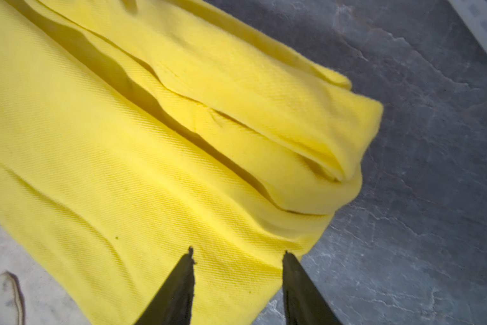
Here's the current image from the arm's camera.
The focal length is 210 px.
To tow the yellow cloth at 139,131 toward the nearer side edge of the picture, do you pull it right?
no

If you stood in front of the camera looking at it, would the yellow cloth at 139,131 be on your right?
yes

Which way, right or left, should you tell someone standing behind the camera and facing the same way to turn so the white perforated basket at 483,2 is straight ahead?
right

